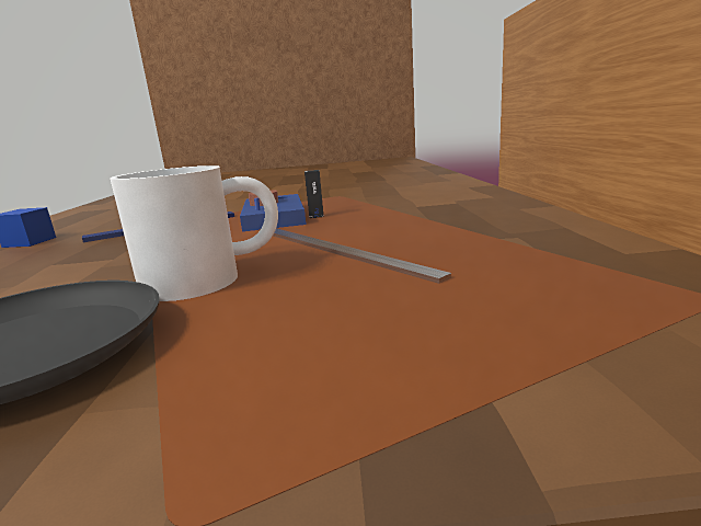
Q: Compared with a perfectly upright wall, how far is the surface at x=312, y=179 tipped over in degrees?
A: 0
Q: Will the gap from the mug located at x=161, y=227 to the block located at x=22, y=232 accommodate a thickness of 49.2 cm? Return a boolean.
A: false
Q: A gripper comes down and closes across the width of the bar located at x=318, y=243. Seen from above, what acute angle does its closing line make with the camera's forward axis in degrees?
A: 50
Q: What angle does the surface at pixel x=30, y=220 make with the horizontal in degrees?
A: 90
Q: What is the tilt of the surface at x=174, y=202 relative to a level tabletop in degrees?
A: 90
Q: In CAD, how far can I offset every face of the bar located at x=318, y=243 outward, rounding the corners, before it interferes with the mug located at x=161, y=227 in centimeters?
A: 5.1
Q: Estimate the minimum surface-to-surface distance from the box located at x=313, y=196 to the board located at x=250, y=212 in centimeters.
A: 0.6
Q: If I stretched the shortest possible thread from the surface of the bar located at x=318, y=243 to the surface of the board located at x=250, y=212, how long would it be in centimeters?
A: 0.6
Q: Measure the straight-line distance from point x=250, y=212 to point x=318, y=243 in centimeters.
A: 13.0
